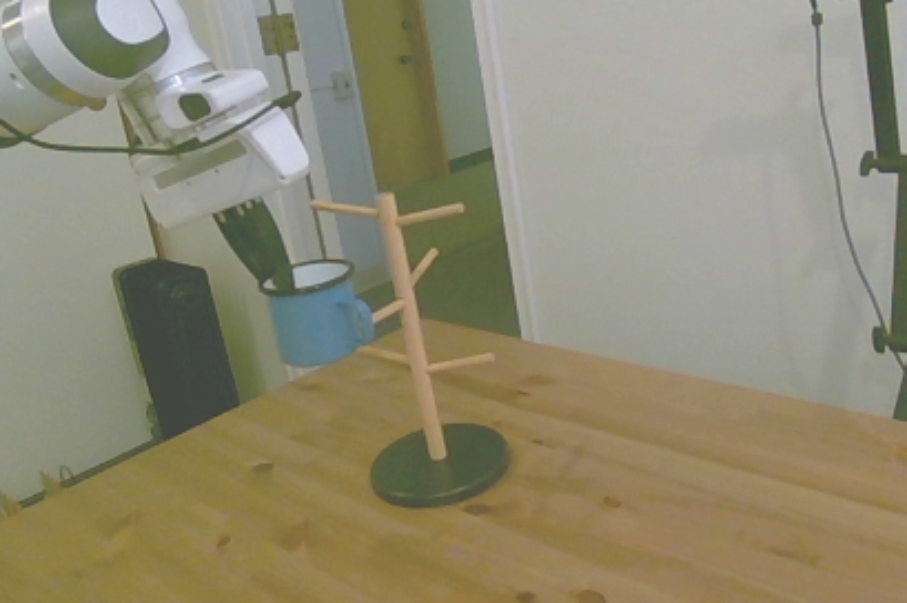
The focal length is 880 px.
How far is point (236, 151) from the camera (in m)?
0.778
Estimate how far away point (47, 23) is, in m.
0.651
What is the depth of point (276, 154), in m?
0.759
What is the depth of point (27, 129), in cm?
72.0
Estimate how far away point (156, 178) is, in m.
0.840
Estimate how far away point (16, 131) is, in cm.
71.7
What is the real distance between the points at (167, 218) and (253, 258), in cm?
10.0
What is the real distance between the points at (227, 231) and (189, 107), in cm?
13.7
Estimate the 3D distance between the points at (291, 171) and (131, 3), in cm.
18.3
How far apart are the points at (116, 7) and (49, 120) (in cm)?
11.4
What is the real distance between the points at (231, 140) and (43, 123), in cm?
14.5
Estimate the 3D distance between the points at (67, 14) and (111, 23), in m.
0.032
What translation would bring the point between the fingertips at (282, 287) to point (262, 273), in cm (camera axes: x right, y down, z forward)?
-1.5, -1.4, -1.3
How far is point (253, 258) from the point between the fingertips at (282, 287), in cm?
4.0
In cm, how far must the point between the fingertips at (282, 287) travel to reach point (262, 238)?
5.7
